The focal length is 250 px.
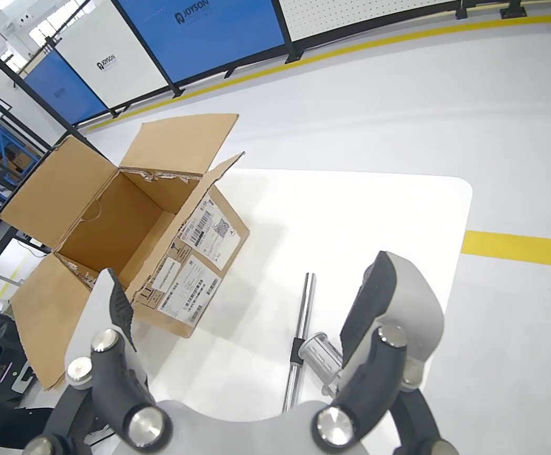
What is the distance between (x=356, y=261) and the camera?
0.390 m

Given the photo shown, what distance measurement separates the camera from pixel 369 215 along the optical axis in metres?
0.425

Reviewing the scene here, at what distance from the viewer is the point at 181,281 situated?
375mm

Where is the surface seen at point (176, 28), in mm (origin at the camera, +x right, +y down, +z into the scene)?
(-916, -1836, 2277)

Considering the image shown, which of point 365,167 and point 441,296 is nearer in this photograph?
point 441,296

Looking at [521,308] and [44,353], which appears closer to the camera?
[44,353]

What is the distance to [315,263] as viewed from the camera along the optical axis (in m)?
0.412

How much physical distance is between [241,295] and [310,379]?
0.169 metres

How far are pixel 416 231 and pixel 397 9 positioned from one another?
7.275 ft

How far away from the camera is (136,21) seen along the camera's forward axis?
2286 mm

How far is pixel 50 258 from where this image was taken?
427 mm

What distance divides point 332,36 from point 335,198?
2225mm

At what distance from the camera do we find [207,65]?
2.532 meters

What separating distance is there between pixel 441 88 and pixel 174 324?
1.741 meters

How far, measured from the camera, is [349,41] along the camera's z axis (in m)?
2.136

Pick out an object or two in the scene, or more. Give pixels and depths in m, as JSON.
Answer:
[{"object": "rod", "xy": [300, 328], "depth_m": 0.350}, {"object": "box", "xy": [134, 229], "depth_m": 0.562}, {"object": "cylinder", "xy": [316, 351], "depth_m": 0.299}]

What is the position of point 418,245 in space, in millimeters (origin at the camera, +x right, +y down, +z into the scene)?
(200, 30, 370)

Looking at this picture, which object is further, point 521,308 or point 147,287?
point 521,308
